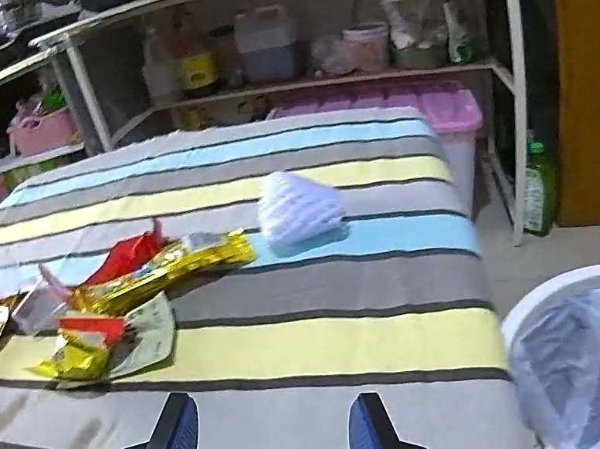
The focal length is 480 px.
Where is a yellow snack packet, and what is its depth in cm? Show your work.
Location: (201, 249)
Edge pixels: (76, 307), (245, 236)
Span in pixels = sqrt((245 - 76)**2 + (307 - 236)**2) = 183 px
Real span ~ 12.9 cm
Depth = focal length * real span / span in pixels = 480 * 12.9 / 183 = 33.8 cm
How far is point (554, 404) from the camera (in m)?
0.36
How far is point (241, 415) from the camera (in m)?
0.23
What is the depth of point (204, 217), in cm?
41.1
